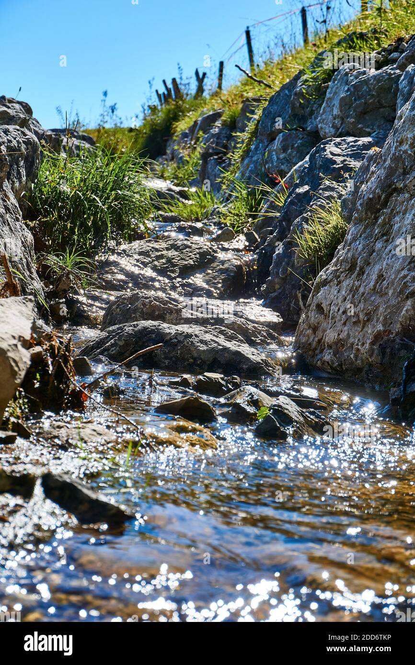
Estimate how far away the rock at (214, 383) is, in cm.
409.0
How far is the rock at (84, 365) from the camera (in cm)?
406.6
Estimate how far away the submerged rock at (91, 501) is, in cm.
196.8
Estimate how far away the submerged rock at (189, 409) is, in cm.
340.6
